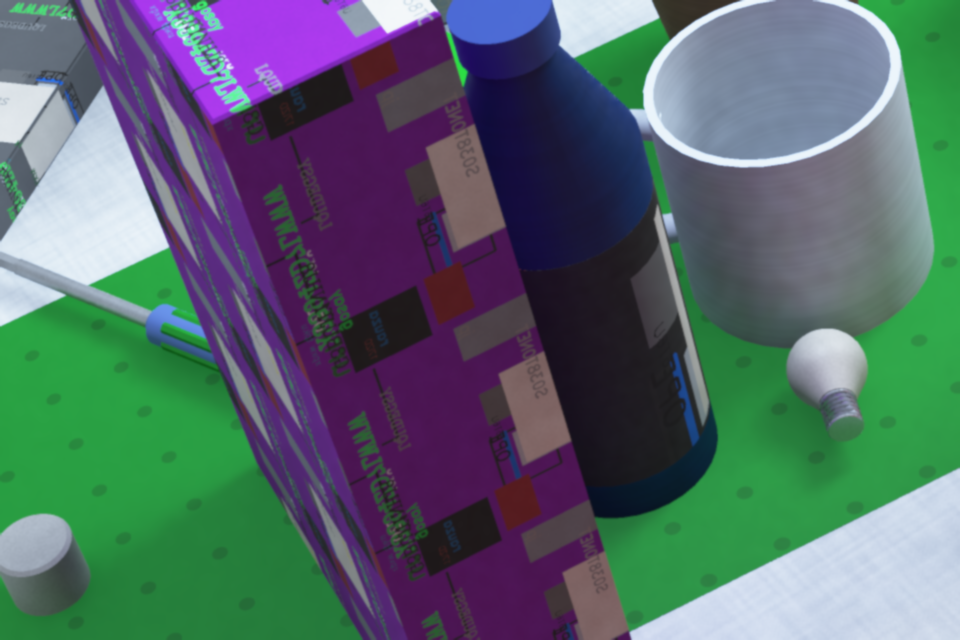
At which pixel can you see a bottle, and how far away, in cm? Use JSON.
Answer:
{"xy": [589, 256], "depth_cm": 94.0}

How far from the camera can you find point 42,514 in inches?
41.09

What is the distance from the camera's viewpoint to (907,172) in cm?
102.8

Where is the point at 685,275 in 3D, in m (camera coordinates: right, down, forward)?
(0.068, -0.015, 1.086)

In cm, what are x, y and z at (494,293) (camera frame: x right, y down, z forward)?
(0.4, -0.7, 81.5)

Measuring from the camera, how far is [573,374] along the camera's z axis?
97.2cm

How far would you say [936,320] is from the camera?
1.04 meters

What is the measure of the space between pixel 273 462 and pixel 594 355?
0.365ft

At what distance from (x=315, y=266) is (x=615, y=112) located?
178 millimetres

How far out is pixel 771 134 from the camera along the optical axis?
1.09 meters

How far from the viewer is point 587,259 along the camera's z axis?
94.1 centimetres

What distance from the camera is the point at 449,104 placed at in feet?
2.54

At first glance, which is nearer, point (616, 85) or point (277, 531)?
point (277, 531)

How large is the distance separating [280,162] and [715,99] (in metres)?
0.33

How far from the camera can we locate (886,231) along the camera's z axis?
102.8cm

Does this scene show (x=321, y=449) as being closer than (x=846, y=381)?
Yes

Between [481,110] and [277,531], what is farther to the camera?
[277,531]

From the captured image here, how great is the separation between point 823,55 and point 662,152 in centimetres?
7.5

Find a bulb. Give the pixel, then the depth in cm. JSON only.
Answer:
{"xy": [830, 379], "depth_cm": 100.9}
